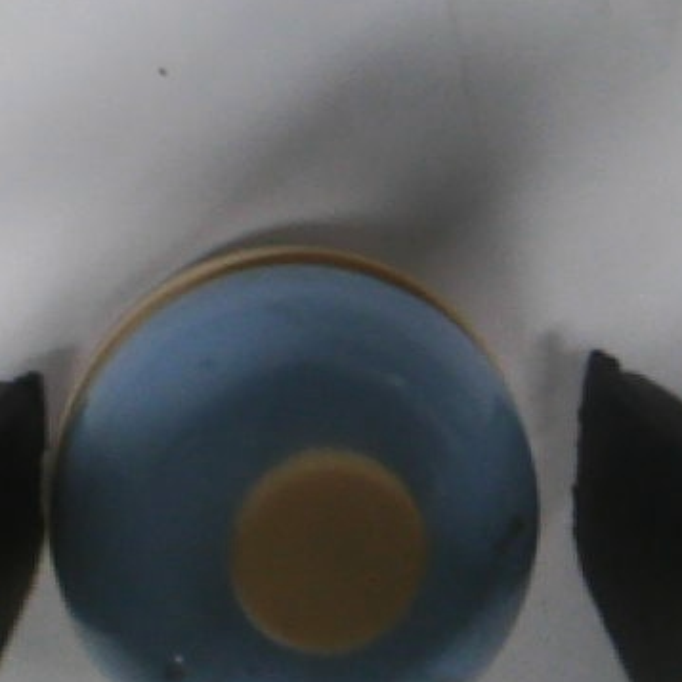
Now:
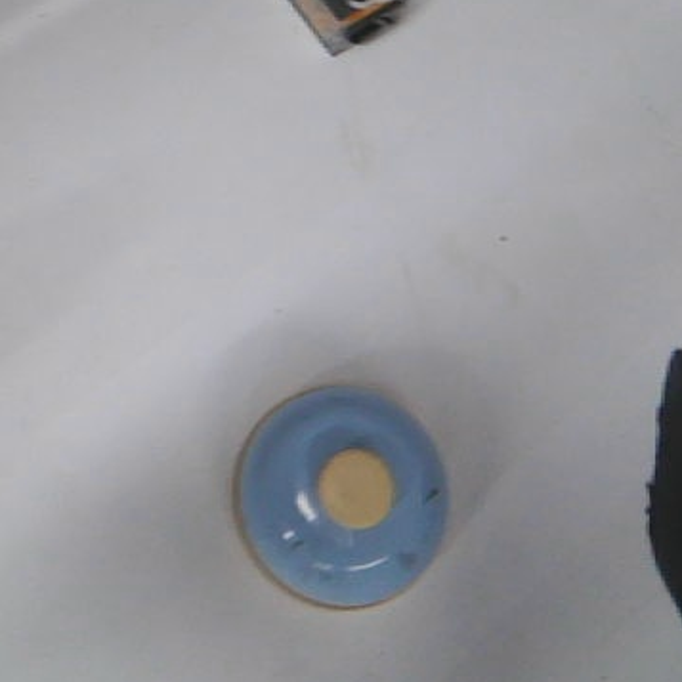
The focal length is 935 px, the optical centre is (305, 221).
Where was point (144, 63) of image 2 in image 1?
out of view
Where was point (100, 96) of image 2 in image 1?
out of view
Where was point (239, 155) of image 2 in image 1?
out of view
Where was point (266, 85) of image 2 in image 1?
out of view
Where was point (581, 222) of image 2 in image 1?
out of view
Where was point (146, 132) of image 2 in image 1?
out of view
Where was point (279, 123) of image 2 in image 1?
out of view
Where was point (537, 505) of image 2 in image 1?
out of view
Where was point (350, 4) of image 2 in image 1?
out of view
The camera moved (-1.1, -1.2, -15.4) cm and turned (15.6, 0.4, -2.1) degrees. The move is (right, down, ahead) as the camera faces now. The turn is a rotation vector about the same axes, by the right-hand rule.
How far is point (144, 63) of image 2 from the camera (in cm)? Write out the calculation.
Match in image 1: out of view, so can't triangulate
Estimated depth ≈ 31.9 cm
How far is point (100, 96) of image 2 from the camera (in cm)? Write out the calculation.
Match in image 1: out of view, so can't triangulate
Estimated depth ≈ 31.4 cm
